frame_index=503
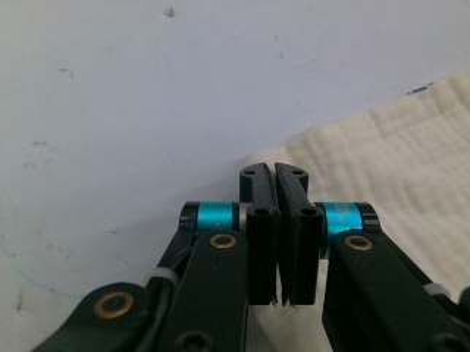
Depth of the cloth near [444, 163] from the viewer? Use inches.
The cloth near [444, 163] is at a depth of 5.7 inches.
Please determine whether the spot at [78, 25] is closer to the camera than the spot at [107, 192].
Nope.
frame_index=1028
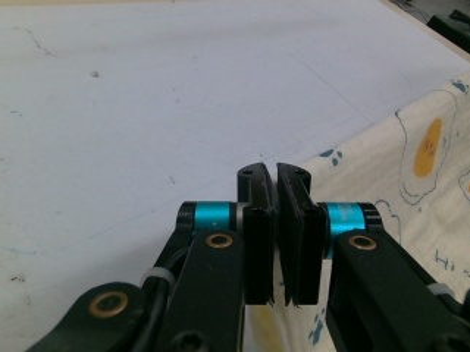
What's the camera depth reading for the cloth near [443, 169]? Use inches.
The depth at the cloth near [443, 169] is 9.3 inches.
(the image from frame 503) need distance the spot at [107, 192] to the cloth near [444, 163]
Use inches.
The distance of the spot at [107, 192] from the cloth near [444, 163] is about 5.8 inches.
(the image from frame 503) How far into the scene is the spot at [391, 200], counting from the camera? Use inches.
The spot at [391, 200] lies at roughly 5.2 inches from the camera.
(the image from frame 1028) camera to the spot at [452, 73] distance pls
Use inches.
Measured from the camera, the spot at [452, 73] is 16.6 inches away.
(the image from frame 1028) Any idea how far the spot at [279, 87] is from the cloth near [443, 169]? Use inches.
The direct distance between the spot at [279, 87] and the cloth near [443, 169] works out to 5.7 inches.
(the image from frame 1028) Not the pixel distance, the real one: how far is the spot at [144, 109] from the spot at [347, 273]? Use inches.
A string stretched from the spot at [144, 109] to the spot at [347, 273] would measure 7.2 inches.
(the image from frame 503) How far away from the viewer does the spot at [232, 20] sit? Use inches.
The distance from the camera to the spot at [232, 20] is 6.5 inches.
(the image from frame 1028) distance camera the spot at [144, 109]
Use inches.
From the look of it, the spot at [144, 109] is 8.4 inches from the camera.
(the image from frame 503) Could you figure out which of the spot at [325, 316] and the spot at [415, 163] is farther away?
Between the spot at [325, 316] and the spot at [415, 163], the greater distance from the camera belongs to the spot at [415, 163].
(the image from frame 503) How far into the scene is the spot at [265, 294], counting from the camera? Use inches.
The estimated depth of the spot at [265, 294] from the camera is 3.2 inches.
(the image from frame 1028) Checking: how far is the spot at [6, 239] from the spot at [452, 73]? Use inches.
The distance from the spot at [6, 239] to the spot at [452, 73] is 20.2 inches.
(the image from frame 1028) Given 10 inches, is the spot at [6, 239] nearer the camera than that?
Yep.
